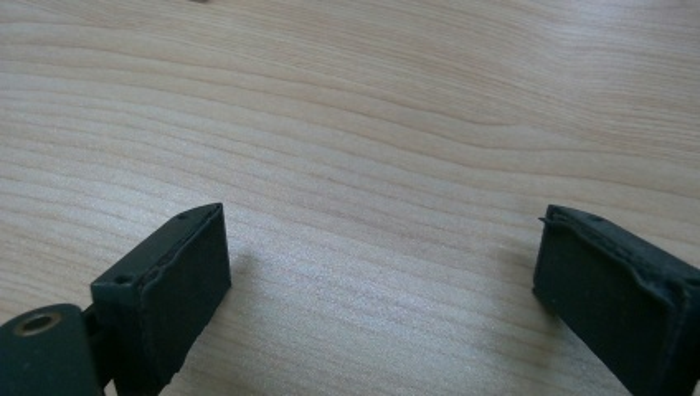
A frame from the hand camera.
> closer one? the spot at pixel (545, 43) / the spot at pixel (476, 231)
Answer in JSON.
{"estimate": "spot at pixel (476, 231)"}
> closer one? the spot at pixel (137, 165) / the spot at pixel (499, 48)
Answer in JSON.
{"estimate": "spot at pixel (137, 165)"}
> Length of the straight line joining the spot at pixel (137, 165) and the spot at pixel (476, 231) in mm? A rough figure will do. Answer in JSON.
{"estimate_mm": 111}
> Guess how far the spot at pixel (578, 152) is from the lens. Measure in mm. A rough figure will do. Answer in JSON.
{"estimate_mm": 120}
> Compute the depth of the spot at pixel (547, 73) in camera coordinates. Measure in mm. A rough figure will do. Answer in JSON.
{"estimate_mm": 136}
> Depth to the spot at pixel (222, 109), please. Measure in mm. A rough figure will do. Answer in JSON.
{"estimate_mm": 129}
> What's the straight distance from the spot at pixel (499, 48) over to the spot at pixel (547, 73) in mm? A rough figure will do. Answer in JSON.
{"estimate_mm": 21}
